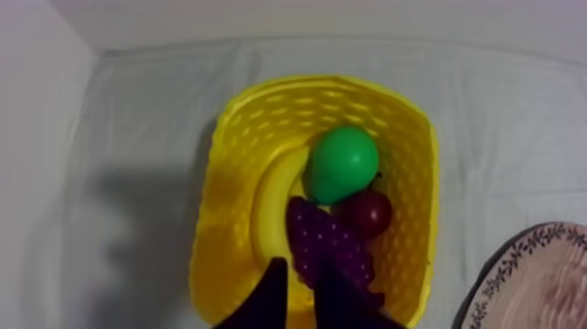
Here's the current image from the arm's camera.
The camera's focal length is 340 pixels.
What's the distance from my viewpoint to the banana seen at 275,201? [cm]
around 33.1 cm
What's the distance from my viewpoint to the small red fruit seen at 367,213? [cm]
around 31.2 cm
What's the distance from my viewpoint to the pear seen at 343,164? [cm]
around 31.1 cm
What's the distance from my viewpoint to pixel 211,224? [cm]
around 27.1 cm
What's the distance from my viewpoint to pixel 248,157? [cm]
around 32.0 cm
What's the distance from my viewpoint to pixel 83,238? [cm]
around 36.9 cm
